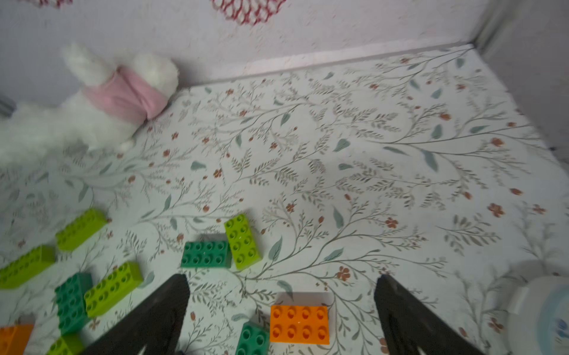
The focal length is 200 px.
Q: Starting your eye at the orange brick @ [299, 324] in the image and moving it to the lime green brick @ [117, 285], does your gaze move left or right?
A: left
Q: To set a block down between the orange brick @ [299, 324] and the lime green brick @ [117, 285] in the image, which side of the lime green brick @ [117, 285] should it go on, right or left?
A: right
